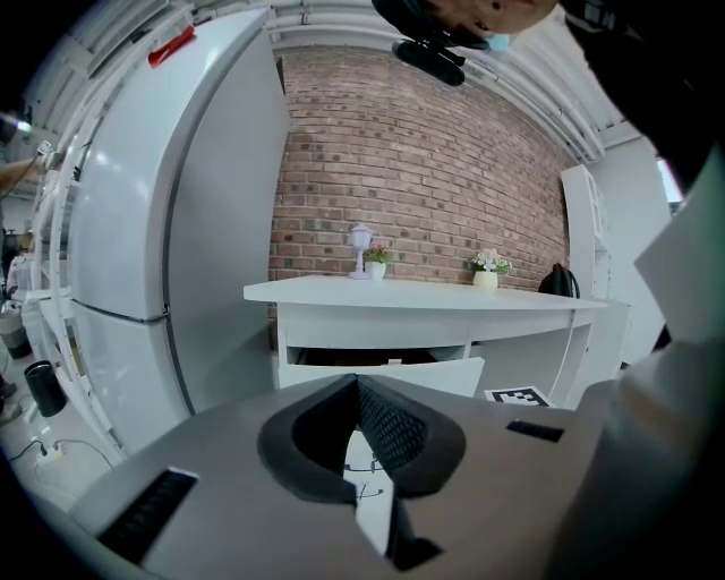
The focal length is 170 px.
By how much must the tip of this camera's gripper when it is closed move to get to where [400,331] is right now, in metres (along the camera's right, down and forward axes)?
(0.050, 0.006, 0.139)

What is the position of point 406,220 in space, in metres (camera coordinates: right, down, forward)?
(0.220, -0.350, 0.796)

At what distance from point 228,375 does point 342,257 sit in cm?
62.6

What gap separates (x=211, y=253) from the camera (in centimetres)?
31.6

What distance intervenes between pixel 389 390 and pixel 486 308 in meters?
0.198

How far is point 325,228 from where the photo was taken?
29.74 inches

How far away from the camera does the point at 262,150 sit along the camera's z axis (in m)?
0.443

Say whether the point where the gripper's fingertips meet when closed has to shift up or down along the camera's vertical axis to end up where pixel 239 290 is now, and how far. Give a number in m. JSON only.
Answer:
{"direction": "up", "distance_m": 0.057}

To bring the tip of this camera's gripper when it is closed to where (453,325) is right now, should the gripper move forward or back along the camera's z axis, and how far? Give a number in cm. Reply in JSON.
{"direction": "forward", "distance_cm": 15.4}

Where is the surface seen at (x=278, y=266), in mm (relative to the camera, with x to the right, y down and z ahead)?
(-384, -115, 749)

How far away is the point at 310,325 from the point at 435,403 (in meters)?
0.196

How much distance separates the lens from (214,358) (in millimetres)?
332

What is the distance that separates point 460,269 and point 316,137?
3.375 feet

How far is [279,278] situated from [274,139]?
1.954 feet

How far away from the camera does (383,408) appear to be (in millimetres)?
78

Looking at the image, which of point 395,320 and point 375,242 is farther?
point 375,242

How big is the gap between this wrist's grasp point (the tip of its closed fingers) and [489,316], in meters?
0.289

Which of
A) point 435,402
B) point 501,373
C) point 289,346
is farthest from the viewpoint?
point 501,373

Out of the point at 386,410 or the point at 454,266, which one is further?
the point at 454,266

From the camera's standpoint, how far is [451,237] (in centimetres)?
83.6

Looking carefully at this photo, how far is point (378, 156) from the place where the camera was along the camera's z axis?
741mm

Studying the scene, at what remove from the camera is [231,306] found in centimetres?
41.9

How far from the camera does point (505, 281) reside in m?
0.922

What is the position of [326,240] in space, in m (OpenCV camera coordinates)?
(-0.157, -0.233, 0.763)

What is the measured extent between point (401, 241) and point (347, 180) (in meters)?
0.396

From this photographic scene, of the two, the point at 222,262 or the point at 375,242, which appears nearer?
the point at 222,262

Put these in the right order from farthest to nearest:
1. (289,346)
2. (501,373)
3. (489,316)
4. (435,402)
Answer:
(501,373), (489,316), (289,346), (435,402)
